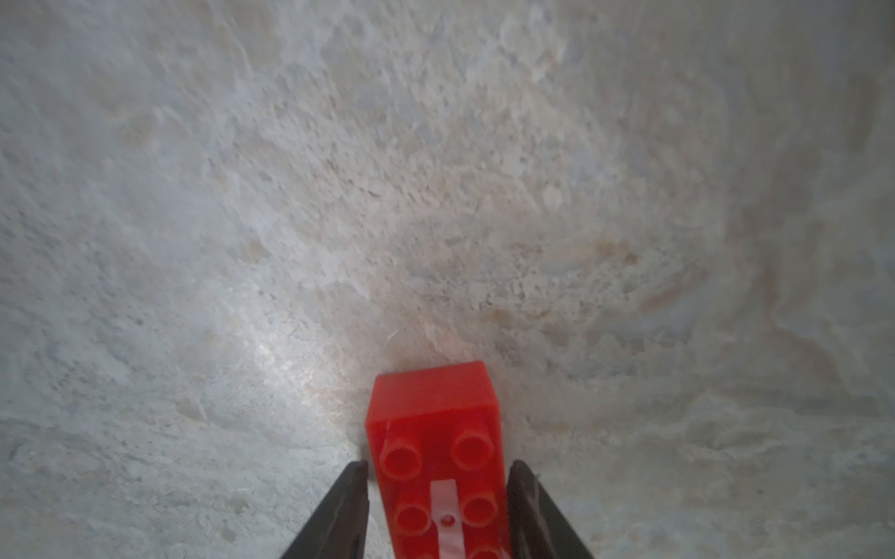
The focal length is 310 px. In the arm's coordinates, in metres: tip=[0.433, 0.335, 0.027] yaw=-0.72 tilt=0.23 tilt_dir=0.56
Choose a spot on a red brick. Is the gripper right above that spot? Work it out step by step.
Red brick: at (432, 411)
Going straight down, the gripper lands at: (435, 475)
Error right in the image: about -0.002 m
Error up in the image: about 0.031 m
Image right, in the arm's axes = (cos(yaw), sin(yaw)) = (cos(-0.72), sin(-0.72)) = (0.752, -0.659)
Image up, in the arm's axes = (-sin(yaw), cos(yaw)) = (0.659, 0.752)
Move = error right * image right + error up * image up = -0.002 * (0.752, -0.659) + 0.031 * (0.659, 0.752) = (0.019, 0.025) m
Goal = tip + move = (0.433, 0.335) + (0.019, 0.025) = (0.452, 0.360) m
Distance to move = sqrt(0.019^2 + 0.025^2) = 0.031 m
Lined up (within 0.02 m)? 0.031 >= 0.02, so no
